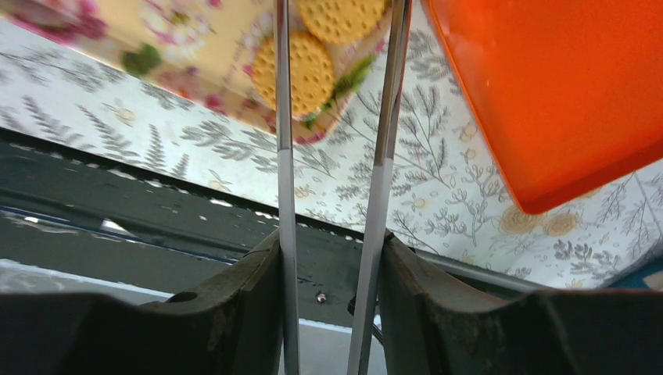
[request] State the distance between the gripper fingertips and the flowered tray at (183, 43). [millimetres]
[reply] 141 millimetres
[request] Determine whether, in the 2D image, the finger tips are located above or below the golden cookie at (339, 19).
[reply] below
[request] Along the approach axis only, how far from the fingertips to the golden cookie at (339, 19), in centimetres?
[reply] 10.6 centimetres
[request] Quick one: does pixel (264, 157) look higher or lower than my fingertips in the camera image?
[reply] higher
